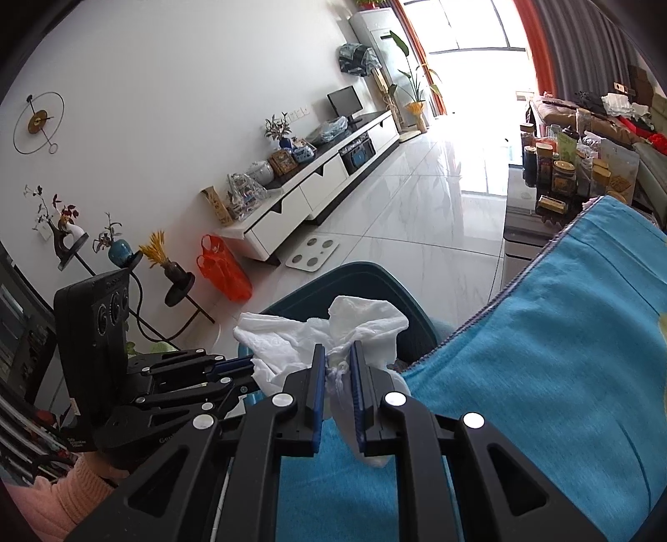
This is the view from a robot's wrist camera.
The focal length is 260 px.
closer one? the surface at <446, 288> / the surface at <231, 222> The surface at <446, 288>, it seems.
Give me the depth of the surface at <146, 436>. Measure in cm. That's 8.3 cm.
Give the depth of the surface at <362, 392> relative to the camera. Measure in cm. Maybe 8.4 cm.
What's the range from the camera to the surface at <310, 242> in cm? 165.5 cm.
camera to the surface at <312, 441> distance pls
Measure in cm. I'd say 6.6 cm.
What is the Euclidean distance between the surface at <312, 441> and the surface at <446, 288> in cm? Around 108.0 cm, point to point.
